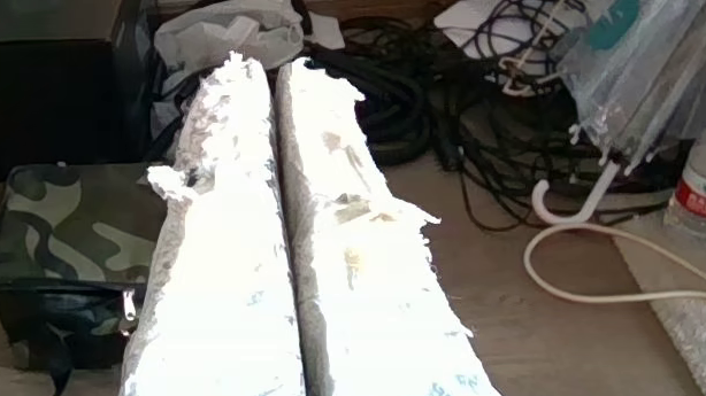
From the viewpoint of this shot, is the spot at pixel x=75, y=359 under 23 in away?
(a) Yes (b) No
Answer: (b)
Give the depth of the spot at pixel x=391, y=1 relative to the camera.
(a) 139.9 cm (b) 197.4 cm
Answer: (a)
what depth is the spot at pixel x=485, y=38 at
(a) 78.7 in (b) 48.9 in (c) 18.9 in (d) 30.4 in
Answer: (b)
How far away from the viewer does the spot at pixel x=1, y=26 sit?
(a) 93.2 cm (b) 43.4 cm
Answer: (a)
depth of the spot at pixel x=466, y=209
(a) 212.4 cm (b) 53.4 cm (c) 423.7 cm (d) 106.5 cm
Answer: (d)
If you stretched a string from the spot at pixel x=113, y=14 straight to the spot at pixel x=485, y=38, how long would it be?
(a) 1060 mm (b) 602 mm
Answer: (b)
